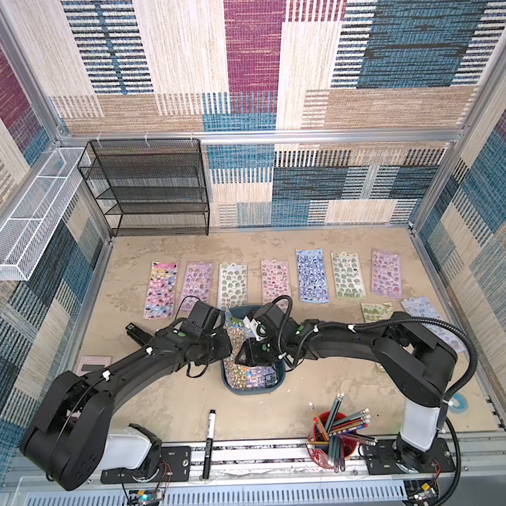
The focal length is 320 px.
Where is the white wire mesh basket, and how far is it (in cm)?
(18, 246), 72.8 cm
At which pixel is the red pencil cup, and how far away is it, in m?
(333, 438), 0.725 m
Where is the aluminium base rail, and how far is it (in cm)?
(244, 466), 75.7 cm
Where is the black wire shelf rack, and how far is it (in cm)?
(139, 187), 112.1 cm
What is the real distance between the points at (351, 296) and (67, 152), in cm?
97.9
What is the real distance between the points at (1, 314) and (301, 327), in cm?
68.2
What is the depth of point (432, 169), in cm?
108.5
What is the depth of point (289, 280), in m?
1.069
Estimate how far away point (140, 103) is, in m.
0.888
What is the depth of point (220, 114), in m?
0.924
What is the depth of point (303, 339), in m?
0.658
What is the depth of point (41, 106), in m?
0.853
